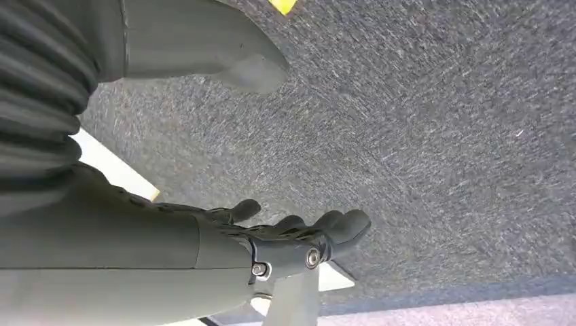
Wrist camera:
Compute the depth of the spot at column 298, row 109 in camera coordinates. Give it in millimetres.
770 mm
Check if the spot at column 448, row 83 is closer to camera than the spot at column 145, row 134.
yes
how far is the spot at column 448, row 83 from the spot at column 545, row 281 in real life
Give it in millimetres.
692 mm
